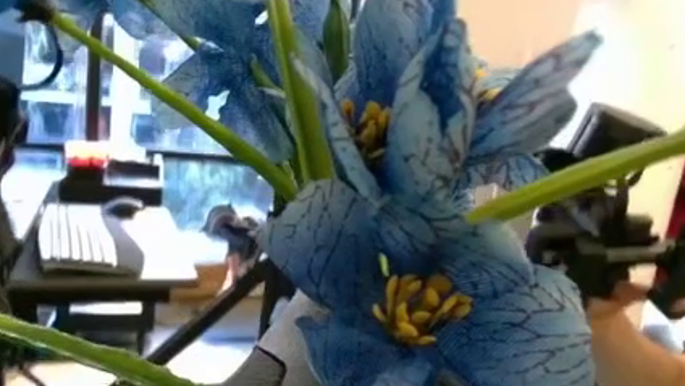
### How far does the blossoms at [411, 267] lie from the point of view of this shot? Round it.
About 8 cm.

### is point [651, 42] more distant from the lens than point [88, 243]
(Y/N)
Y.

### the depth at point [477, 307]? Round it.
About 8 cm.

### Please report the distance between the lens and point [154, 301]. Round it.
About 97 cm.

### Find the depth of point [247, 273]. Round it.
About 65 cm.

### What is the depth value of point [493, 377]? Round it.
About 8 cm.

